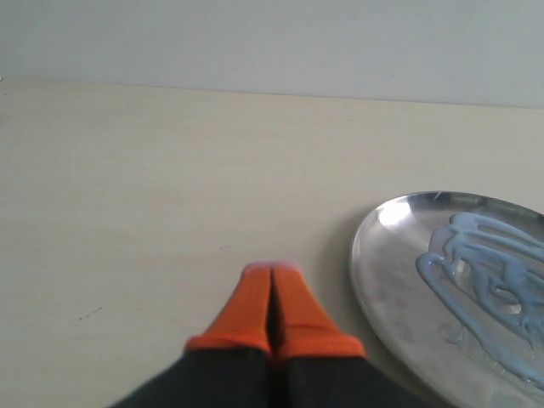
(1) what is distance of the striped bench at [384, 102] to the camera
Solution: Striped bench not found.
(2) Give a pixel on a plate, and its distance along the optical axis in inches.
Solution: [391, 271], 14.3 inches
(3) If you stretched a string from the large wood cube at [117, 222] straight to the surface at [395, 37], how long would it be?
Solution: Not visible.
